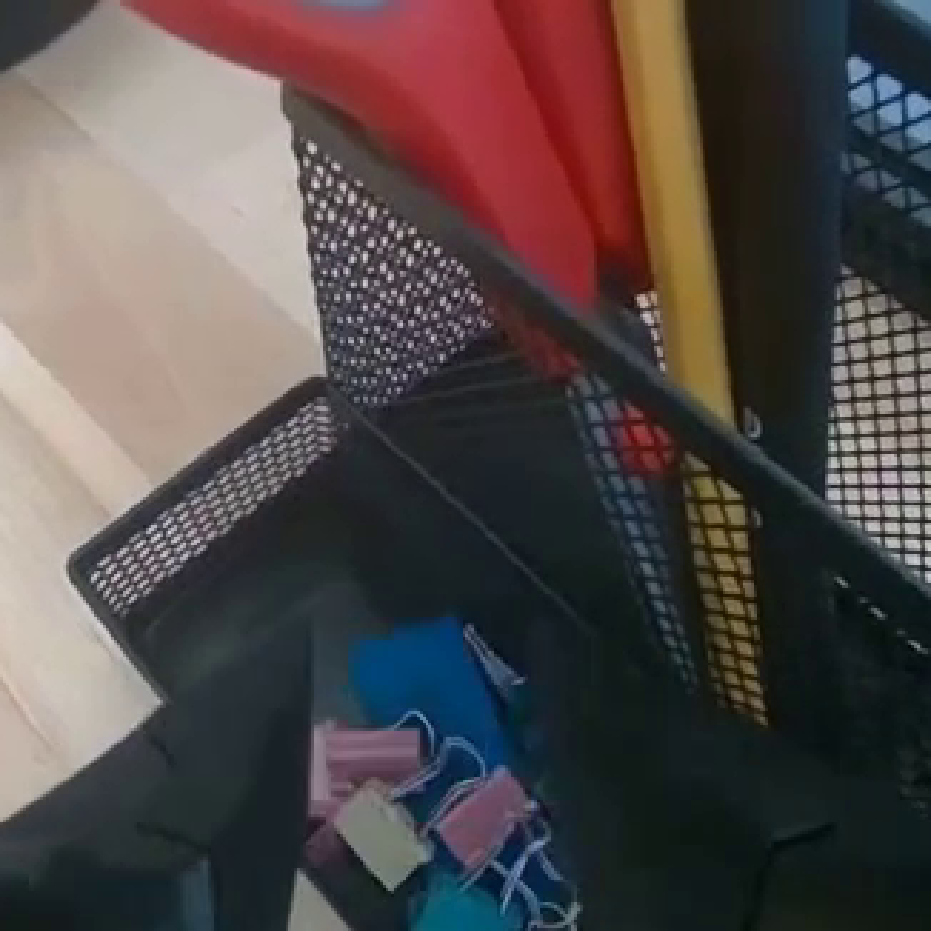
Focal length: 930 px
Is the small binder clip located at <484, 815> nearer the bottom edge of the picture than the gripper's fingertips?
Yes.
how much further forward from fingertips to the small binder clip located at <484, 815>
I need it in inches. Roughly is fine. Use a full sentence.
In the pointing direction, the distance still to close between the jaws and the small binder clip located at <484, 815> is 1 in.
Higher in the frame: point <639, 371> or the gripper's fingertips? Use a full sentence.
In the frame, point <639, 371> appears higher than the gripper's fingertips.
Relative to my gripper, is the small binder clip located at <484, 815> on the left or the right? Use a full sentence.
Horizontally, the small binder clip located at <484, 815> is offset from the gripper to the right.
